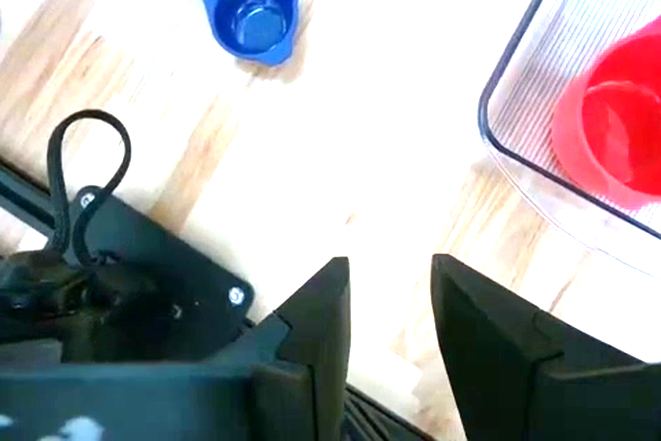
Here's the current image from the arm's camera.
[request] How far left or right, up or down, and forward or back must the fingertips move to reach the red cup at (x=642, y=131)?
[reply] right by 16.4 centimetres; up by 0.3 centimetres; forward by 16.4 centimetres
